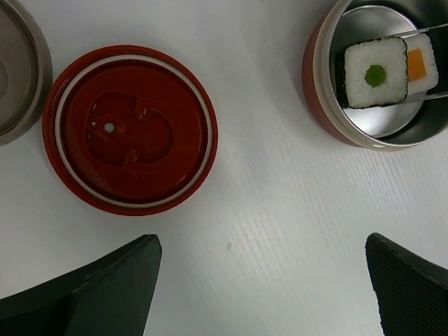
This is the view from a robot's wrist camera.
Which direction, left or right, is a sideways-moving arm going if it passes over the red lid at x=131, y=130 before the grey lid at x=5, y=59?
Left

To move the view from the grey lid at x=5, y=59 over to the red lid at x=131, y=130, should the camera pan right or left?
Right

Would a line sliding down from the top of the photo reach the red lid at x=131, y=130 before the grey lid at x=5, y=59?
No

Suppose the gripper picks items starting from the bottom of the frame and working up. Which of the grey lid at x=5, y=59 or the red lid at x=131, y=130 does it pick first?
The red lid

